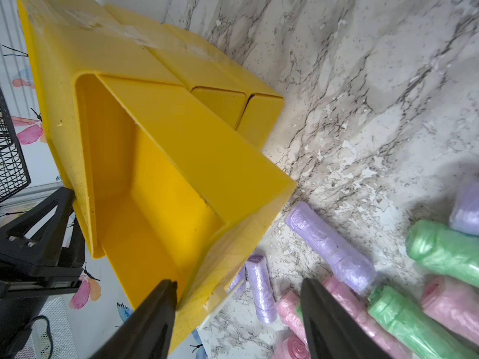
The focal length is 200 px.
Suppose the pink roll located at <451, 303> stays put and the gripper edges right from the camera's view. Does the gap between them shrink?
(a) yes (b) no
Answer: (a)
Seen from the wrist camera, should the robot steer its gripper right or left to approach the green roll located at <467, 257>?
(a) right (b) left
Answer: (a)
Suppose the green roll located at <467, 257> and a cup placed at the exact middle of the image trade positions. Which way does the green roll located at <467, 257> travel, right or left?
(a) left (b) right
Answer: (a)
